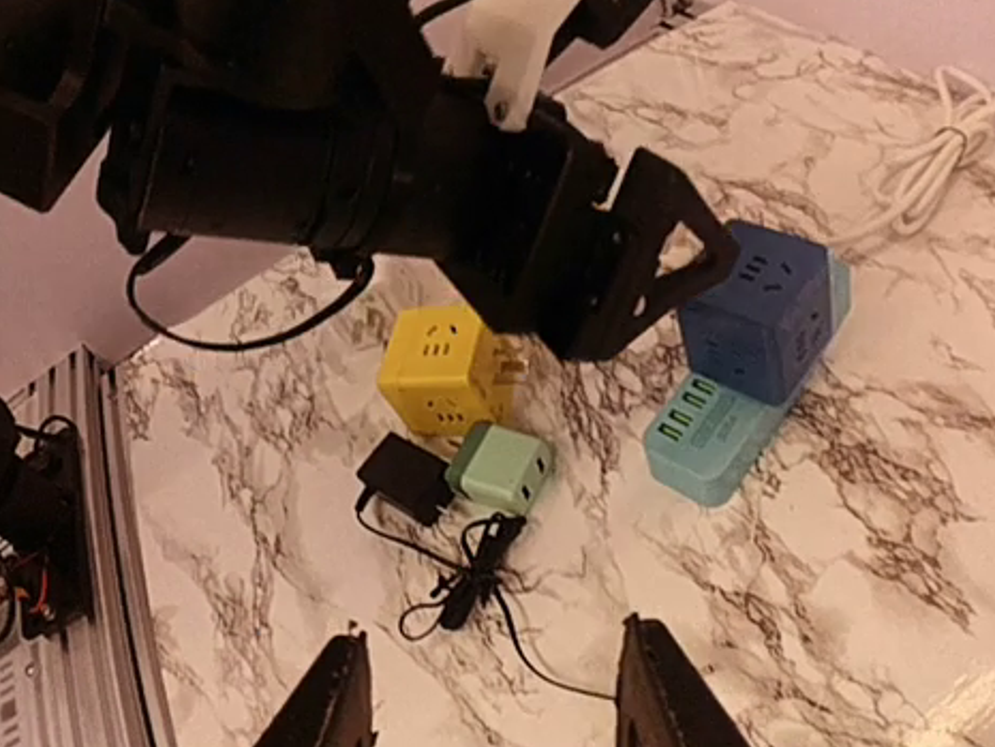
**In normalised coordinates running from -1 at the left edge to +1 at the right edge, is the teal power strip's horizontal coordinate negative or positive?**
positive

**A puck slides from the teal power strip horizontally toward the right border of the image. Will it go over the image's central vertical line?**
no

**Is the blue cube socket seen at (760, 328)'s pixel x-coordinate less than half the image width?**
no

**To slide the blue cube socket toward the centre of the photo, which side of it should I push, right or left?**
right

